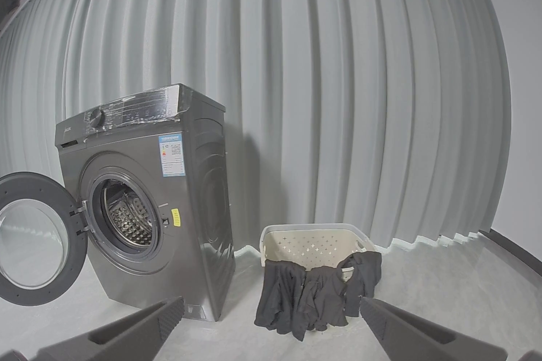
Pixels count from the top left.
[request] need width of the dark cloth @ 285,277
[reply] approximately 4.1 inches
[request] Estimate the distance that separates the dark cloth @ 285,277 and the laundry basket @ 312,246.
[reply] approximately 12.1 inches
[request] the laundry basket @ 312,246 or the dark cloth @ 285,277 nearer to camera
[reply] the dark cloth
